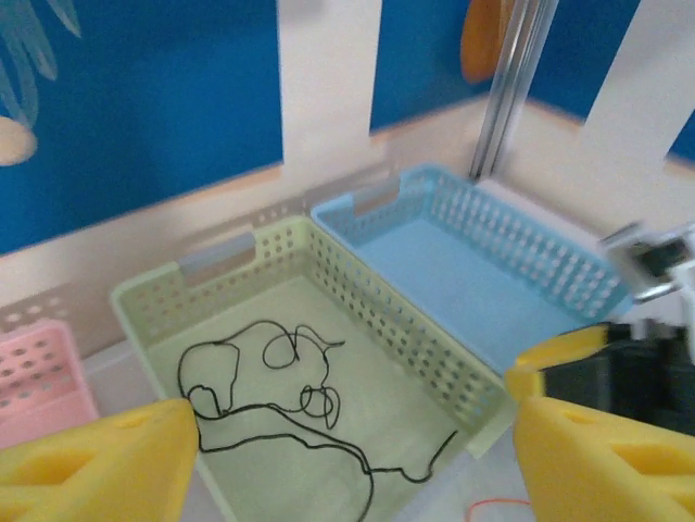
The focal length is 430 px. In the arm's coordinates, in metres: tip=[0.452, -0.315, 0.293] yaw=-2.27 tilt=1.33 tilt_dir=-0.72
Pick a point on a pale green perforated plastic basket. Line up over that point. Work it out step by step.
Pale green perforated plastic basket: pixel (411, 385)
Spot straight below the gripper: below the picture
Gap right in the picture ≈ 0.073 m
Gap up in the picture ≈ 0.191 m
Picture right, in the arm's axes = (cos(yaw), sin(yaw)) = (cos(-2.27), sin(-2.27)) = (-0.644, -0.765)
Picture up, in the arm's axes = (-sin(yaw), cos(yaw)) = (0.765, -0.644)
Move = gap right * picture right + gap up * picture up = 0.073 * (-0.644, -0.765) + 0.191 * (0.765, -0.644) = (0.099, -0.179) m
New position = tip + move = (0.452, -0.315) + (0.099, -0.179) = (0.551, -0.494) m
Distance to move = sqrt(0.099^2 + (-0.179)^2) = 0.205 m
Lined up before the move (within 0.02 m)? 0.205 >= 0.02, so no
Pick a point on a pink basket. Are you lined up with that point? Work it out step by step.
Pink basket: pixel (47, 399)
Spot straight below the gripper: below the picture
Gap right in the picture ≈ -0.250 m
Gap up in the picture ≈ 0.157 m
Picture right, in the arm's axes = (cos(yaw), sin(yaw)) = (cos(-2.27), sin(-2.27)) = (-0.644, -0.765)
Picture up, in the arm's axes = (-sin(yaw), cos(yaw)) = (0.765, -0.644)
Move = gap right * picture right + gap up * picture up = -0.250 * (-0.644, -0.765) + 0.157 * (0.765, -0.644) = (0.281, 0.090) m
New position = tip + move = (0.452, -0.315) + (0.281, 0.090) = (0.733, -0.225) m
Distance to move = sqrt(0.281^2 + 0.090^2) = 0.295 m
Lined up (within 0.02 m)? 0.295 >= 0.02, so no
